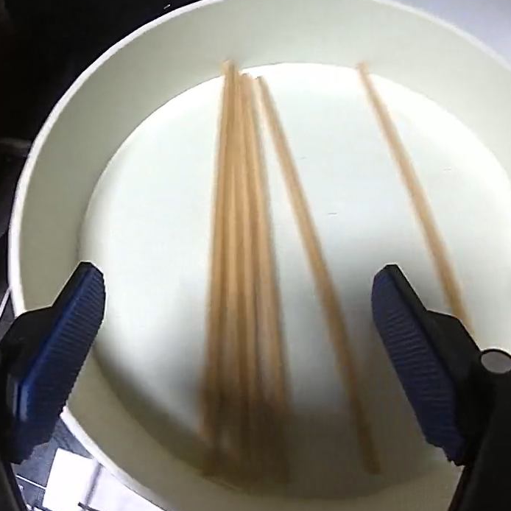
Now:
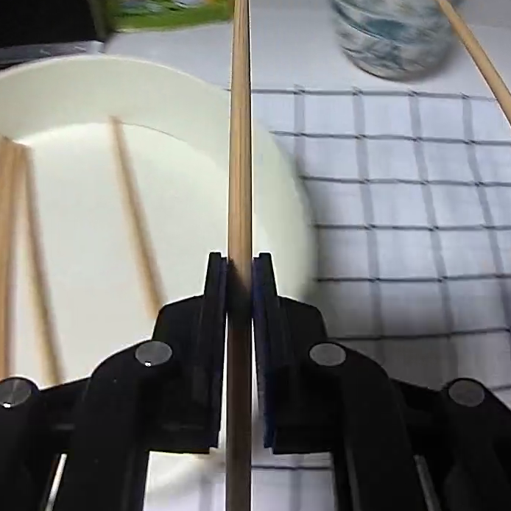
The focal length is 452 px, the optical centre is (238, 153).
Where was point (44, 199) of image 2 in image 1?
[293, 141]
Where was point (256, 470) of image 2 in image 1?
hidden
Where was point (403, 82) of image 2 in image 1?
out of view
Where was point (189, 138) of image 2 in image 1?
[444, 101]
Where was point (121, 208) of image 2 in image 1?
[387, 164]
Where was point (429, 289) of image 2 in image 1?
out of view
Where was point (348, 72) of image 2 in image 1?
out of view
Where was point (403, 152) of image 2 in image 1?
out of view
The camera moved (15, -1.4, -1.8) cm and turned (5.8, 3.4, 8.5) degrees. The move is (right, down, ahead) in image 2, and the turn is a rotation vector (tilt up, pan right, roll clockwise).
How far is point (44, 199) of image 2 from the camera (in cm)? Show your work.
Same point in image 1: (293, 141)
Lens distortion: too large to triangulate
Estimated depth ≈ 28.8 cm
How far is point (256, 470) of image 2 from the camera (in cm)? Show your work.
Same point in image 1: hidden, so can't triangulate
Estimated depth ≈ 19.8 cm
